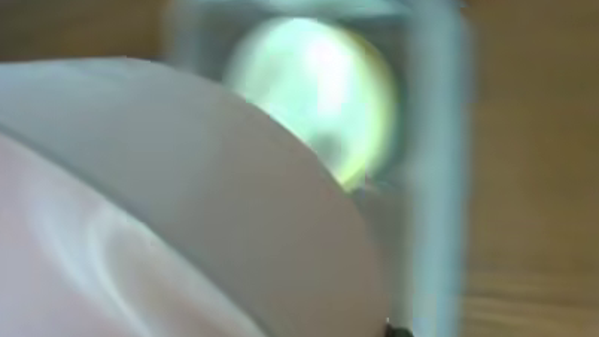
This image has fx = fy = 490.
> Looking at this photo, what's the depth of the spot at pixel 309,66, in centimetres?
Roughly 32.9 centimetres.
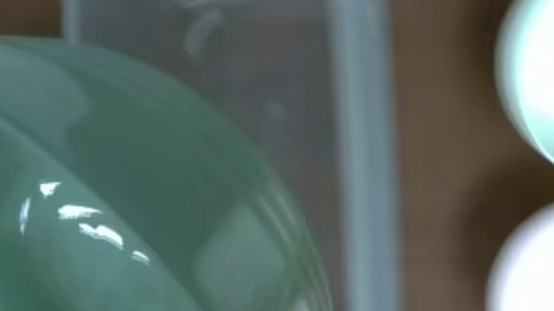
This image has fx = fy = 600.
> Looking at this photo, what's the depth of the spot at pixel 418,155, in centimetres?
Roughly 36.3 centimetres.
